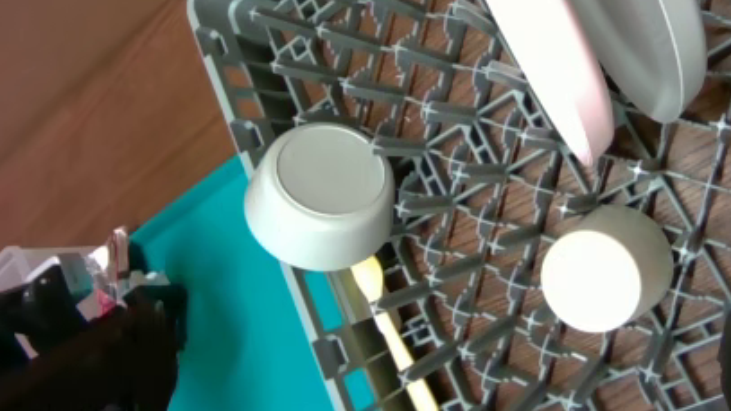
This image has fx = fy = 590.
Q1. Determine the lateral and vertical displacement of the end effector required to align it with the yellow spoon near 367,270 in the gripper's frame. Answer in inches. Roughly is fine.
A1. Left 3 in, then down 9 in

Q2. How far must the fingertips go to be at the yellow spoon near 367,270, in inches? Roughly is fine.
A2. 15 in

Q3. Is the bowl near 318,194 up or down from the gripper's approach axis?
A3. Down

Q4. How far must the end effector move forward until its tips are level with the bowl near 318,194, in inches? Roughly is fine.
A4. 11 in

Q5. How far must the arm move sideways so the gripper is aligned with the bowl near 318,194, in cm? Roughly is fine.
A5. Left 9 cm

